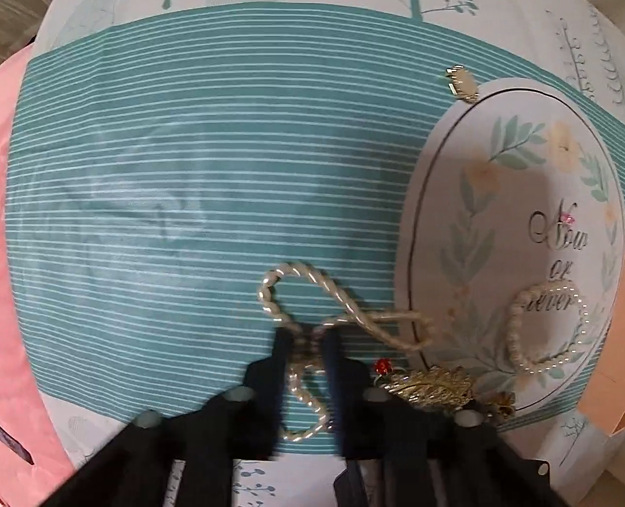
the surface at (552,255) camera distance: 5.1 in
dist the surface at (258,231) to the surface at (356,237): 1.6 in
the surface at (171,157) depth: 4.6 in
camera depth of the surface at (77,329): 4.9 in
the surface at (356,237) camera range: 4.9 in
distance from camera to the surface at (110,261): 4.8 in
